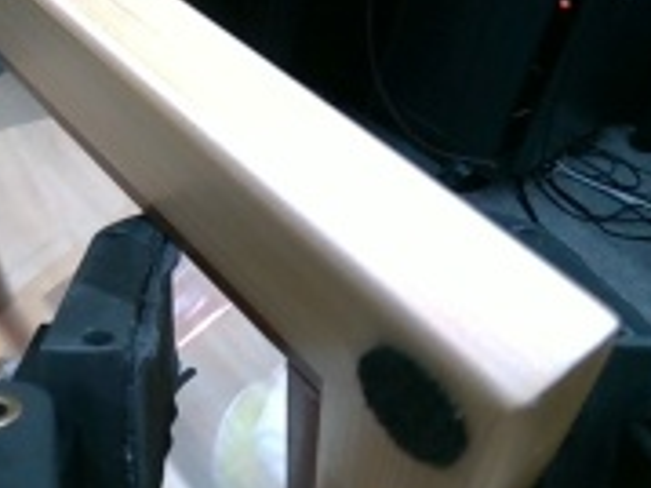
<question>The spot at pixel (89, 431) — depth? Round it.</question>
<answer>0.07 m, roughly.</answer>
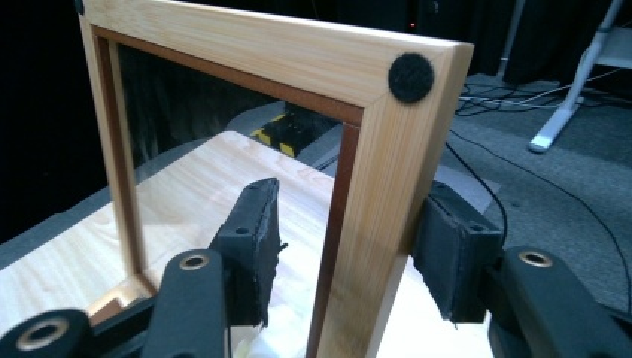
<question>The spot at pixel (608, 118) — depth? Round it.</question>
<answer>1.50 m, roughly.</answer>
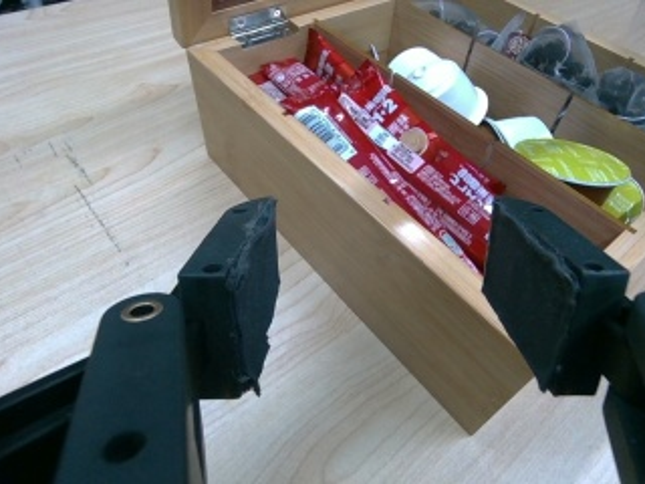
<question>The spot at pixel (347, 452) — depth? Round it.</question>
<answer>0.18 m, roughly.</answer>
